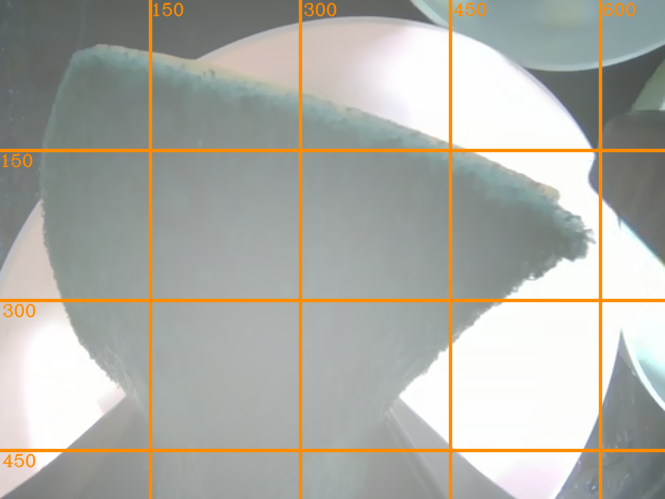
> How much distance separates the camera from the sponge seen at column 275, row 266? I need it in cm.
5.9
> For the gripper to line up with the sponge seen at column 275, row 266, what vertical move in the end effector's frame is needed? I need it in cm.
up by 4.3
